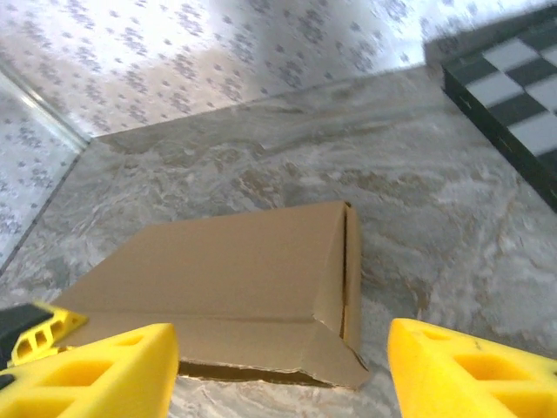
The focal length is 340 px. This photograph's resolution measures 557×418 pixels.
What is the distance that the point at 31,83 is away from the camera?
0.687m

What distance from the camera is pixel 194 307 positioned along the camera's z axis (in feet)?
0.824

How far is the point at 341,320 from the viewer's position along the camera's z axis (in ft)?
0.816

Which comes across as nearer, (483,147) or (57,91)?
(483,147)

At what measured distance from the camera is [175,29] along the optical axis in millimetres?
525

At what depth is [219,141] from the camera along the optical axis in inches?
23.02

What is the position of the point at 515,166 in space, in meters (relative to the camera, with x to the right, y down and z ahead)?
(0.240, -0.043, 0.342)

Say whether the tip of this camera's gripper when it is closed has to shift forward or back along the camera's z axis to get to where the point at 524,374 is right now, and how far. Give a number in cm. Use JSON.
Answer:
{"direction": "back", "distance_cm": 3.0}

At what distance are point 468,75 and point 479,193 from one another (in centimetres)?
14.6

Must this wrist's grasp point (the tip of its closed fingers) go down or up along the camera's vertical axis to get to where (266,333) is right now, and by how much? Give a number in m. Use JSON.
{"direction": "down", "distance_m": 0.040}

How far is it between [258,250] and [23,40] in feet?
2.062

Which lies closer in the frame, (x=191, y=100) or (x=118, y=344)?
(x=118, y=344)

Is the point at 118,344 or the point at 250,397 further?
the point at 250,397

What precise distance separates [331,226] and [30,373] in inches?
10.17

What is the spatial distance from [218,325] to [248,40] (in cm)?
44.6

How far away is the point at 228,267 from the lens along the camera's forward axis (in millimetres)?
289

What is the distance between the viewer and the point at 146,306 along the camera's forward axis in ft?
0.884

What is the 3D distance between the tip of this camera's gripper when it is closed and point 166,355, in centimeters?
3.1

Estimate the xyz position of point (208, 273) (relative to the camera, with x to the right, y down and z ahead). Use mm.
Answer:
(-61, 54, 289)

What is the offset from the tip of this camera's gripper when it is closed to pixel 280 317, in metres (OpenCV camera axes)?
(0.000, 0.034, 0.124)

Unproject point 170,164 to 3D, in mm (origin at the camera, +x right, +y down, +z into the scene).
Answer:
(-195, -81, 605)

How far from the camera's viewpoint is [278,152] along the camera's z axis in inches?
19.94

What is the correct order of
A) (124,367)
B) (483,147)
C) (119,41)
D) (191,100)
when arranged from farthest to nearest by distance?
(191,100) > (119,41) > (483,147) > (124,367)

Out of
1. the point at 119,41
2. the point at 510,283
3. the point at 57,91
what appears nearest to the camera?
the point at 510,283

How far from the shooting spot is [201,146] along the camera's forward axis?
59.8cm

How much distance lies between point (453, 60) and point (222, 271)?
373mm
